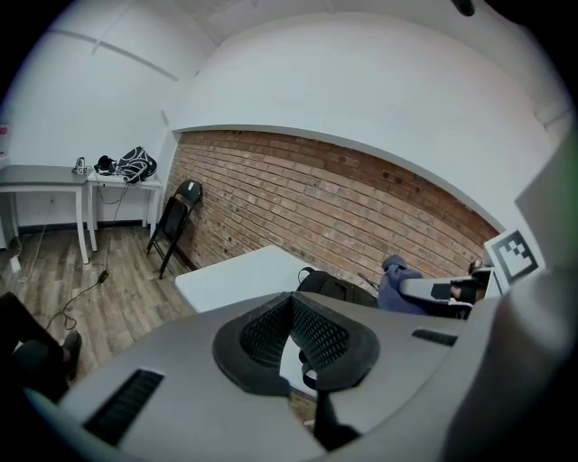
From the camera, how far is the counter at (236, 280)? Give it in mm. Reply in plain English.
436 mm or so.
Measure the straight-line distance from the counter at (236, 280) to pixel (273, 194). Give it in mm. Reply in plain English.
Just about 589 mm.
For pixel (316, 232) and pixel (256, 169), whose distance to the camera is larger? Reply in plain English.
Probably pixel (256, 169).
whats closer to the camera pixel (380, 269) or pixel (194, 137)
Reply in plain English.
That's pixel (380, 269).
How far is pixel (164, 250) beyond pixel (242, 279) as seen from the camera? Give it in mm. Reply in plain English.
About 868 mm.
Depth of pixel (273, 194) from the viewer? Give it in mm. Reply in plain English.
It's 862 mm away.
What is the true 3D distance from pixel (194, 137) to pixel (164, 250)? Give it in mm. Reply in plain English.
It's about 1407 mm.
